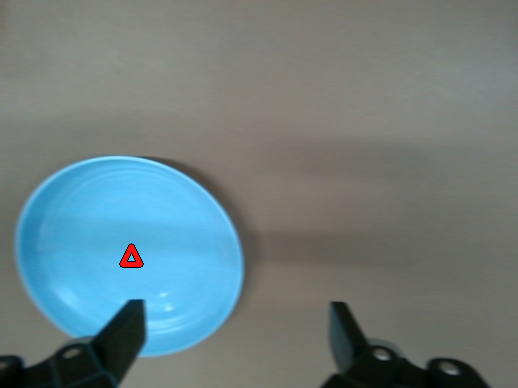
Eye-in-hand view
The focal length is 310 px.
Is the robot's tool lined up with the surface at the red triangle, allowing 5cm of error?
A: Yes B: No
B
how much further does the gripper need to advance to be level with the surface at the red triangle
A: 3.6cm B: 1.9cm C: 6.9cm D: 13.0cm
D
